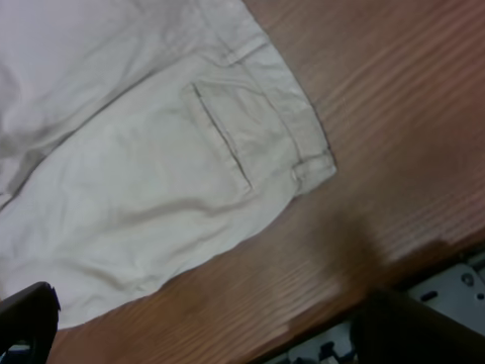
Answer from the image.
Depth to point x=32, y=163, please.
Approximately 438 mm.
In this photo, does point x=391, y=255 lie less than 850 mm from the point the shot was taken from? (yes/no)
Yes.
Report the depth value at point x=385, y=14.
Approximately 327 mm.
